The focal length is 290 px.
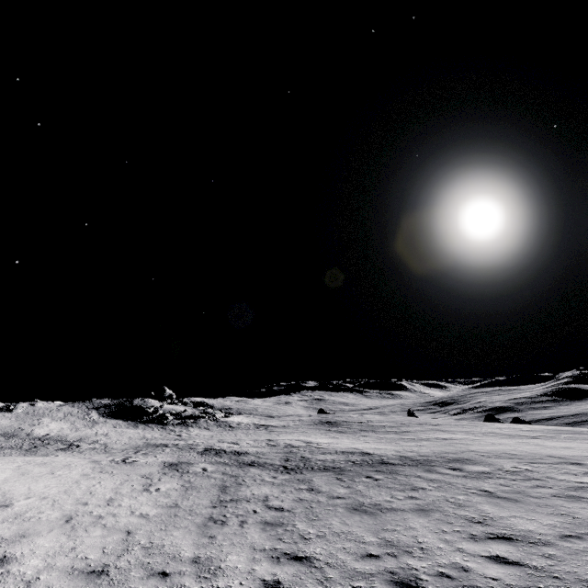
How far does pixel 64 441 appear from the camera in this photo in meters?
26.6

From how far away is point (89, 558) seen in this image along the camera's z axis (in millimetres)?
6441

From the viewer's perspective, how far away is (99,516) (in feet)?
28.2

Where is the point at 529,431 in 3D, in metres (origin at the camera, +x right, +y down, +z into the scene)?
(18.54, 10.80, 23.12)

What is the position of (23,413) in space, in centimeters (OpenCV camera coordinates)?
(-3212, 1424, 3491)

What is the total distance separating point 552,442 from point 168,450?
82.2ft

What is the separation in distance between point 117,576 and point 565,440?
78.4 ft

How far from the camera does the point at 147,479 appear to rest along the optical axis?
1294 centimetres

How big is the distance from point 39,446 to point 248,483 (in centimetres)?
2240

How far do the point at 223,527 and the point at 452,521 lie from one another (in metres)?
5.84

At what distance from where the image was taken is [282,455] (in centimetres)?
1875

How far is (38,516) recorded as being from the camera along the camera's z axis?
8289mm

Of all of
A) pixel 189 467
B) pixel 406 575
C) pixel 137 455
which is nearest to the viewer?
pixel 406 575

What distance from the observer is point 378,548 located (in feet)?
20.3

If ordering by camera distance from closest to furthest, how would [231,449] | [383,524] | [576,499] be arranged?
1. [383,524]
2. [576,499]
3. [231,449]

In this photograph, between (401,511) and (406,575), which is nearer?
(406,575)

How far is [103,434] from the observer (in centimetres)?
3084

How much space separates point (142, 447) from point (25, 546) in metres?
18.6

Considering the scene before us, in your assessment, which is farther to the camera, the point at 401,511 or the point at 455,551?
the point at 401,511

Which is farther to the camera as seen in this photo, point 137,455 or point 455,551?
point 137,455

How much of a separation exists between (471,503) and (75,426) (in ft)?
131

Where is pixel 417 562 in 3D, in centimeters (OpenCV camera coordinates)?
(230, 501, 548)

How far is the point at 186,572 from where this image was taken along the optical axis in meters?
5.71
